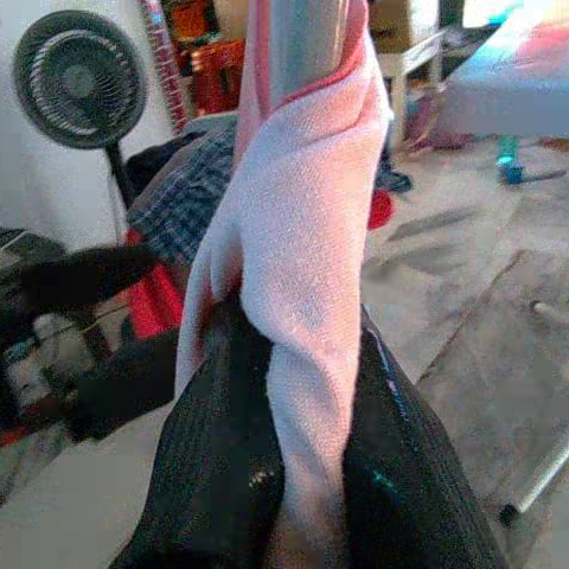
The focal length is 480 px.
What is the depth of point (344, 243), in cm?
6.1
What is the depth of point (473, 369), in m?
1.04
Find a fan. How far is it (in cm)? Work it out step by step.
Location: (78, 71)
Endpoints: (57, 141), (136, 53)
Apparent size = sqrt((136 - 57)**2 + (141 - 53)**2) = 118 px
True size ~ 22.6 cm
Depth = focal length * true size / apparent size = 480 * 22.6 / 118 = 91.9 cm
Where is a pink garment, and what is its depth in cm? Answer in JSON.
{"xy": [285, 240], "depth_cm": 6.2}
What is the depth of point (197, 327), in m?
0.09
